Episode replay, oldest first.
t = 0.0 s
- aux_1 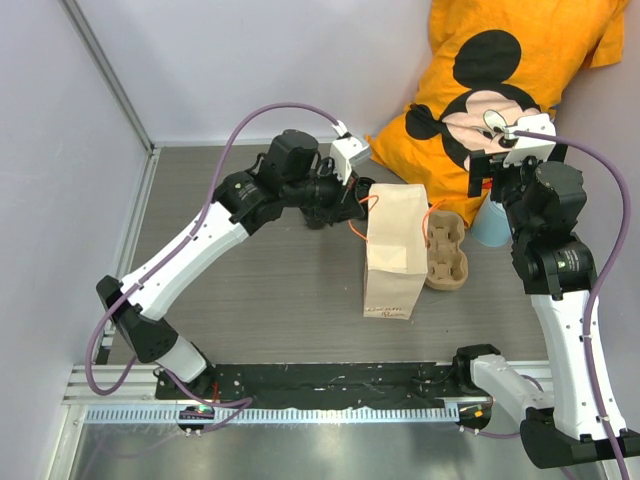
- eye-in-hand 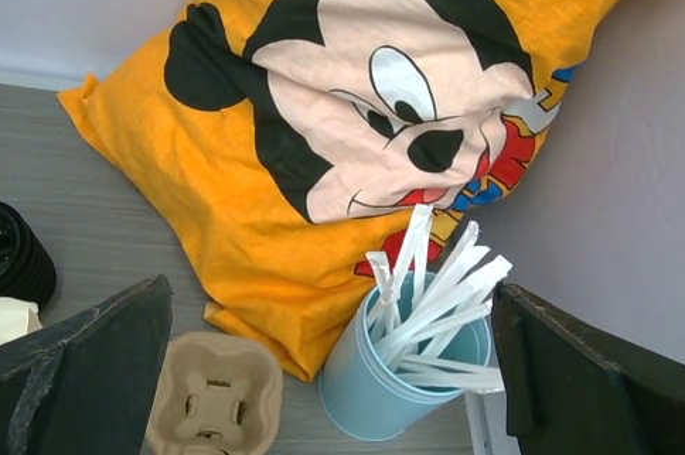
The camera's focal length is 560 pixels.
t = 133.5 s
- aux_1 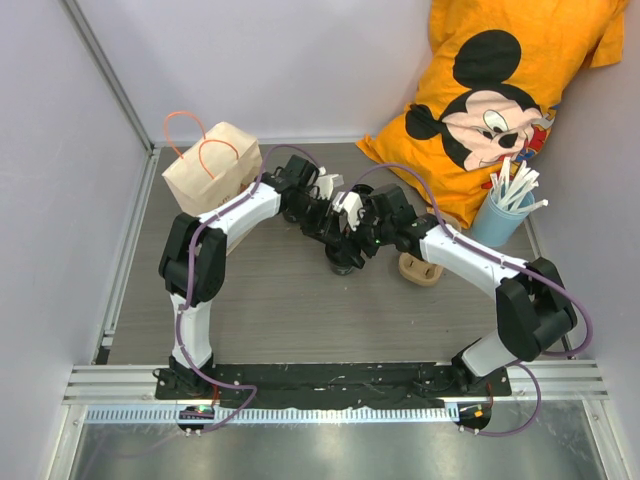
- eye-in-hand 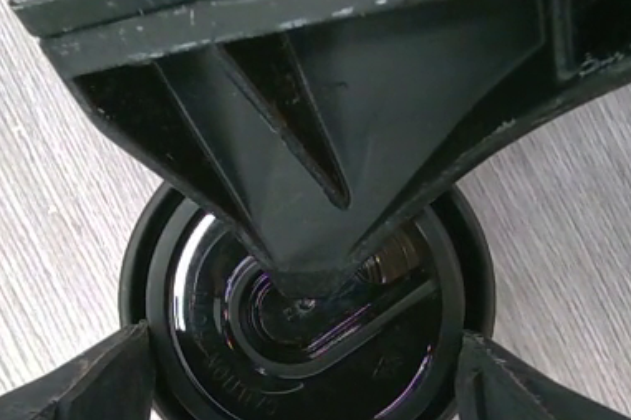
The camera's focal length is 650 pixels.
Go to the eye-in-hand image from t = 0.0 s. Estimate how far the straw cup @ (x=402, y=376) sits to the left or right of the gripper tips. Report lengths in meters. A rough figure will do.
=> It's 0.05 m to the right.
